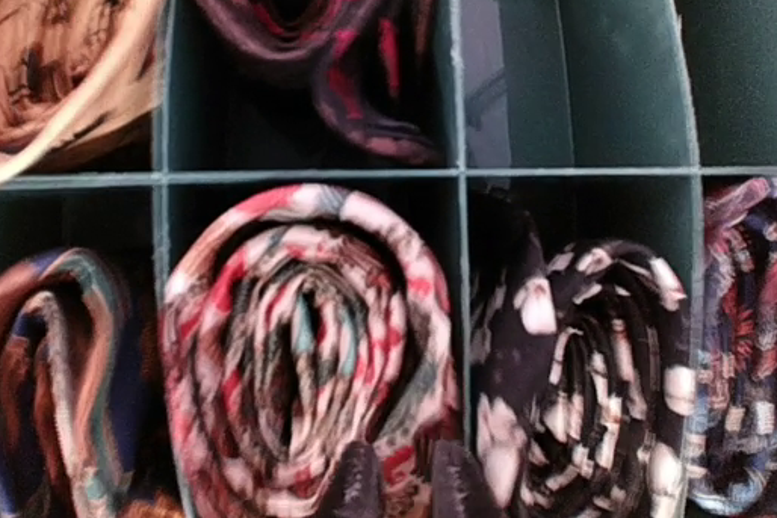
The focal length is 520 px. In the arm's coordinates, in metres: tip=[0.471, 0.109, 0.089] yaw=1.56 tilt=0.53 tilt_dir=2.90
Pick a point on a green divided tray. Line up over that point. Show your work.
Green divided tray: at (647, 44)
Spot straight below the gripper: (405, 464)
Offset right in the image ≈ 0.071 m
Offset up in the image ≈ 0.096 m
Image right, in the arm's axes = (cos(yaw), sin(yaw)) = (cos(1.56), sin(1.56)) = (0.011, 1.000)
Image up, in the arm's axes = (-sin(yaw), cos(yaw)) = (-1.000, 0.011)
Move = offset right × image right + offset up × image up = 0.071 × (0.011, 1.000) + 0.096 × (-1.000, 0.011) = (-0.095, 0.072) m
Goal = tip + move = (0.471, 0.109) + (-0.095, 0.072) = (0.376, 0.181) m
Length of the move = √((-0.095)² + 0.072²) = 0.119 m
Lined up before moving (within 0.02 m)? 0.119 ≥ 0.02, so no
